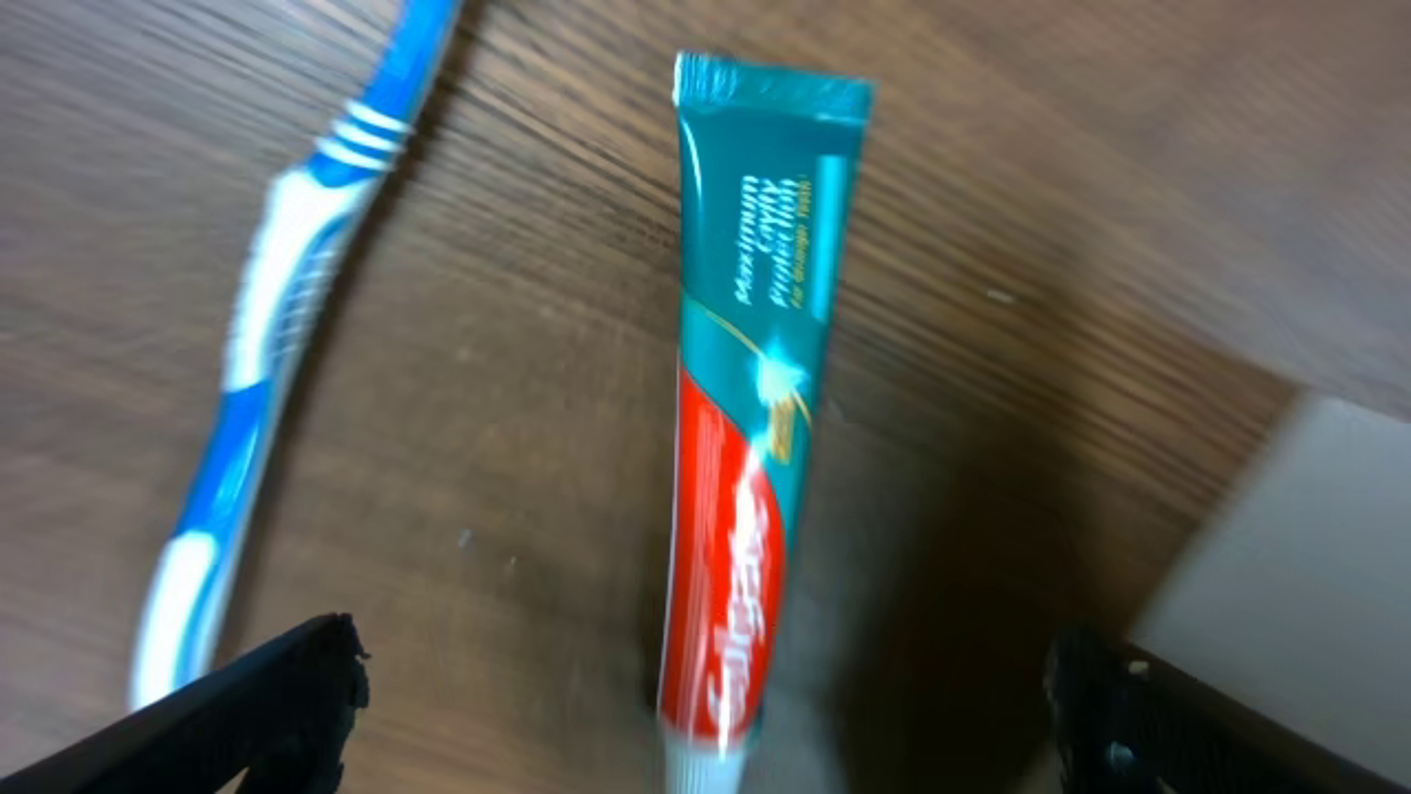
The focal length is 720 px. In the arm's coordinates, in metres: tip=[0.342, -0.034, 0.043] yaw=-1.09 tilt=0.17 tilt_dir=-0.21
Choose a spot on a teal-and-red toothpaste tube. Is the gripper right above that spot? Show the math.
Teal-and-red toothpaste tube: pixel (772, 122)
Spot straight below the gripper: (677, 507)
Gap right in the picture ≈ 0.016 m
Gap up in the picture ≈ 0.068 m
Picture right, in the arm's axes = (cos(yaw), sin(yaw)) = (cos(-1.09), sin(-1.09)) = (0.462, -0.887)
Picture up, in the arm's axes = (-sin(yaw), cos(yaw)) = (0.887, 0.462)
Move = gap right * picture right + gap up * picture up = 0.016 * (0.462, -0.887) + 0.068 * (0.887, 0.462) = (0.068, 0.017) m
Goal = tip + move = (0.342, -0.034) + (0.068, 0.017) = (0.410, -0.017) m
Distance to move = sqrt(0.068^2 + 0.017^2) = 0.070 m
Lined up (within 0.02 m)? 0.070 >= 0.02, so no
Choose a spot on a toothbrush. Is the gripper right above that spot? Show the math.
Toothbrush: pixel (325, 188)
Spot straight below the gripper: (677, 507)
Gap right in the picture ≈ -0.058 m
Gap up in the picture ≈ 0.057 m
Picture right, in the arm's axes = (cos(yaw), sin(yaw)) = (cos(-1.09), sin(-1.09)) = (0.462, -0.887)
Picture up, in the arm's axes = (-sin(yaw), cos(yaw)) = (0.887, 0.462)
Move = gap right * picture right + gap up * picture up = -0.058 * (0.462, -0.887) + 0.057 * (0.887, 0.462) = (0.024, 0.078) m
Goal = tip + move = (0.342, -0.034) + (0.024, 0.078) = (0.366, 0.044) m
Distance to move = sqrt(0.024^2 + 0.078^2) = 0.082 m
Lined up (within 0.02 m)? 0.082 >= 0.02, so no
